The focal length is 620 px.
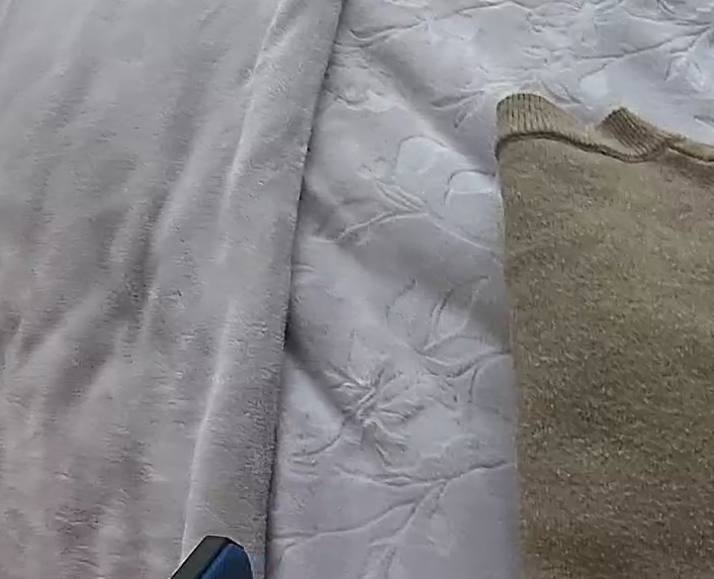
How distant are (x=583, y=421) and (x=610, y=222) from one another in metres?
0.081

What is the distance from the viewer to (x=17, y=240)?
1.113ft

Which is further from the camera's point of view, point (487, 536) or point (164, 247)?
point (164, 247)

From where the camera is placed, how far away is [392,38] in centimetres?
33.8

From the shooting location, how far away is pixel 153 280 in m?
0.310

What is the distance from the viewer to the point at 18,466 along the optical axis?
29.3cm

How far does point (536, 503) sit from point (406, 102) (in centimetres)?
21.4

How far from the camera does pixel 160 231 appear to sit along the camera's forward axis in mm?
317

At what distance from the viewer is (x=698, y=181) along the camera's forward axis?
0.246 meters

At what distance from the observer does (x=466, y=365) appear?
0.859ft

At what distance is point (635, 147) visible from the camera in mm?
262

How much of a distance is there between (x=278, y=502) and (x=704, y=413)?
17.7 cm

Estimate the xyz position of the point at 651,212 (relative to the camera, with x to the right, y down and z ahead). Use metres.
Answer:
(0.120, -0.034, 0.238)

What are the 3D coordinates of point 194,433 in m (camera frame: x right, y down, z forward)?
(-0.075, 0.063, 0.273)

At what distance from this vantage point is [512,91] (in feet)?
1.012

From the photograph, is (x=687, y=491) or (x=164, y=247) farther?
(x=164, y=247)

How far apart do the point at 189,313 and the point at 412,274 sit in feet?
0.357

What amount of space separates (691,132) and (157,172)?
11.04 inches

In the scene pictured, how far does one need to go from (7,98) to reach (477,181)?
1.119ft

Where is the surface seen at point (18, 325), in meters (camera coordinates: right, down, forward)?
(-0.196, 0.015, 0.321)

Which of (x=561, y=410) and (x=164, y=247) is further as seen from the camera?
(x=164, y=247)
